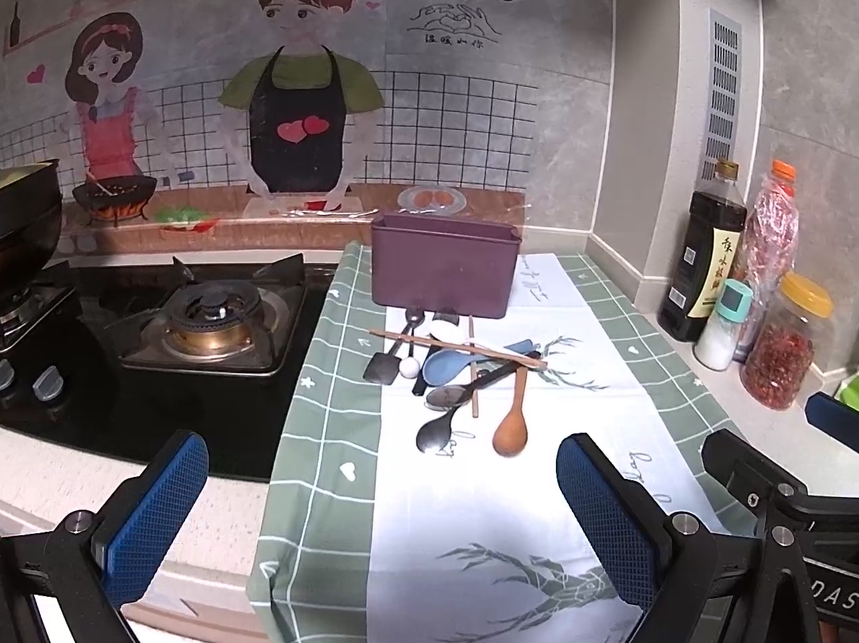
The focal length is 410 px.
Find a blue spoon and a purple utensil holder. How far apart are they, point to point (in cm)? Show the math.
Blue spoon: at (444, 364), depth ≈ 44.2 cm
Purple utensil holder: at (429, 261), depth ≈ 51.1 cm
Difference across the image ≈ 12.0 cm
Depth difference = 51.1 - 44.2 = 6.9 cm
Straight-line distance = √(difference across the image² + depth difference²) = √(12.0² + 6.9²) = 13.8 cm
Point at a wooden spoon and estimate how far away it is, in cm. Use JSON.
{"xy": [511, 437], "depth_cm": 33.9}
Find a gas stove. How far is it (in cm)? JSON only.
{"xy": [104, 361], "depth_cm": 41.1}
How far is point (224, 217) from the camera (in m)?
0.704
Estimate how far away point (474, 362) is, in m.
0.448
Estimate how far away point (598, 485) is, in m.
0.082
